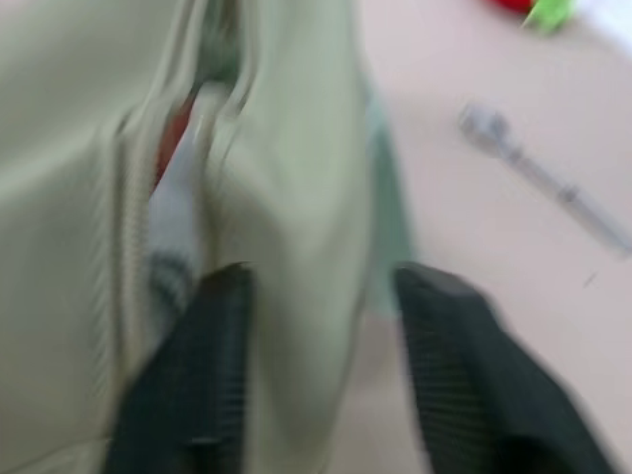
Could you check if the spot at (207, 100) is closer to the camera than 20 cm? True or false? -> True
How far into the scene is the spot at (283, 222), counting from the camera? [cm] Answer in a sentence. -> By my estimate, the spot at (283, 222) is 9.3 cm from the camera.
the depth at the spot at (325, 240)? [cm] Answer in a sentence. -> In camera coordinates, the spot at (325, 240) has a depth of 9.6 cm.
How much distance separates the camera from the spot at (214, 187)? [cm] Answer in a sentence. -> The spot at (214, 187) appears at a camera distance of 9.3 cm.
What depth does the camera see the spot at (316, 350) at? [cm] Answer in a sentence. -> Seen from the camera, the spot at (316, 350) lies at a depth of 9.8 cm.
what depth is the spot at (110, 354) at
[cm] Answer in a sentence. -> The distance between the camera and the spot at (110, 354) comes out to 8.9 cm.
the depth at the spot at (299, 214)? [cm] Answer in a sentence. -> The image puts the spot at (299, 214) at a depth of 9.4 cm.
